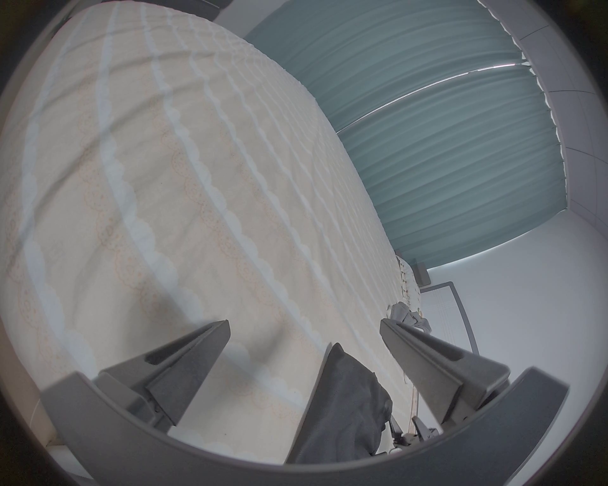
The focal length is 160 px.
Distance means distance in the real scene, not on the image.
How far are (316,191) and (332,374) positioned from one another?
31.7cm

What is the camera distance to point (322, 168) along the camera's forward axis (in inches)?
16.87

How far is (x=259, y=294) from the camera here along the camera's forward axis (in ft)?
0.488

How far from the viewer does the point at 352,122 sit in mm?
1214

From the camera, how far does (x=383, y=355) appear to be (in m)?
0.373

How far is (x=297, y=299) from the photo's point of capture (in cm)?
18.8

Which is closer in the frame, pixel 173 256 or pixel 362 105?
pixel 173 256

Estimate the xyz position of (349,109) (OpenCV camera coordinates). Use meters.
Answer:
(0.408, -1.177, 1.161)

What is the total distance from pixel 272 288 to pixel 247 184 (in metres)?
0.121

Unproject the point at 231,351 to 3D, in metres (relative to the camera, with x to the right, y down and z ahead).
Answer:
(-0.055, 0.083, 0.107)

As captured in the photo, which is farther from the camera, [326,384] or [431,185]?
[431,185]

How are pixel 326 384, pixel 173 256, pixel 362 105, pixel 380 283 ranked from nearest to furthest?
pixel 173 256, pixel 326 384, pixel 380 283, pixel 362 105

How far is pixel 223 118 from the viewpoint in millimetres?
175

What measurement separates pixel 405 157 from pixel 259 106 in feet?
4.729

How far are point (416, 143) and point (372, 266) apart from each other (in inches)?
52.21

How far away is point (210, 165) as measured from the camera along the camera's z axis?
0.145 metres

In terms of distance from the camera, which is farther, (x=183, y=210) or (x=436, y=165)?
(x=436, y=165)

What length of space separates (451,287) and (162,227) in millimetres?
1881

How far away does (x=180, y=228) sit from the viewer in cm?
10.8

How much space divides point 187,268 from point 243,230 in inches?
2.69

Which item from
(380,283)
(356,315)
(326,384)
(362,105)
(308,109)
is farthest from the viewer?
(362,105)

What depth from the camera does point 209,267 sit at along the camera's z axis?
0.118 metres

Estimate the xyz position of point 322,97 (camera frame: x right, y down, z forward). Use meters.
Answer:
(0.181, -1.319, 1.177)
